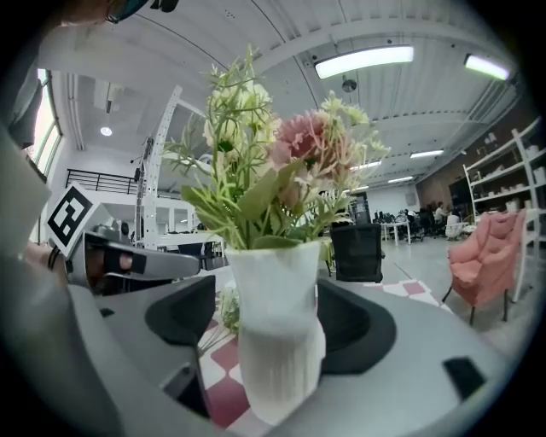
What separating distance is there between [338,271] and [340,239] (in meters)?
0.361

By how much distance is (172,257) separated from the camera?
4.44 inches

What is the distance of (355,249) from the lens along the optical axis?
3.613 ft

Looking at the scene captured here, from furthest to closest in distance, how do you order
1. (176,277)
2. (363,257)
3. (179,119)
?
(363,257), (179,119), (176,277)

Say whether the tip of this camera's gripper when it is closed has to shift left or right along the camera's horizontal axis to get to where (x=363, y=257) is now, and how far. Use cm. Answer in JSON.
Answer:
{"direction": "right", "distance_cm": 96.5}

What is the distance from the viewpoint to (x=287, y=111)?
177.1 cm

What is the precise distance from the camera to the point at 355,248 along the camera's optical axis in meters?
1.100

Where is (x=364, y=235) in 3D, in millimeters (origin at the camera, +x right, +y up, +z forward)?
(928, -165, 1029)

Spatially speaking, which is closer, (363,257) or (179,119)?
(179,119)

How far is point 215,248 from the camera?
4204 millimetres

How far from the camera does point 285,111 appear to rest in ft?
5.798

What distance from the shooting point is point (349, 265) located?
1139 millimetres

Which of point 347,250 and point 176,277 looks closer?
point 176,277

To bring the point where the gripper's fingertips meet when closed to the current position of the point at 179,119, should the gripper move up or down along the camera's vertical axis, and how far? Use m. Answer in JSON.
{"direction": "up", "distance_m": 0.776}

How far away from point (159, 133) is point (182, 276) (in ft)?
2.513

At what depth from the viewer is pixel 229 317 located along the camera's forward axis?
0.849 feet

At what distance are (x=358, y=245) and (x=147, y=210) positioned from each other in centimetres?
157.4

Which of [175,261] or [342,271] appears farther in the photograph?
[342,271]

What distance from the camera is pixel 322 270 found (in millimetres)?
2614

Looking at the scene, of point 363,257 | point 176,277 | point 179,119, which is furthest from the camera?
point 363,257

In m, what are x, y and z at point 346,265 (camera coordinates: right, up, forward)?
(0.836, -0.490, 1.157)

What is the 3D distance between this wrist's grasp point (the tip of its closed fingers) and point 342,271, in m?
1.437

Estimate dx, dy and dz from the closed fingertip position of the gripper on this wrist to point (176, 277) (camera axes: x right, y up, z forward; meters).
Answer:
(-0.086, -0.009, 0.004)

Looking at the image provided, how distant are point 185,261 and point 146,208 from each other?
1.722 feet

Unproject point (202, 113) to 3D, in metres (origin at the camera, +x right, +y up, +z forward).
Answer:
(-0.455, 0.755, 0.723)

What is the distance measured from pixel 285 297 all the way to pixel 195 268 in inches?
4.33

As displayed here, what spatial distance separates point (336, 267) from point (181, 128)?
6.357 feet
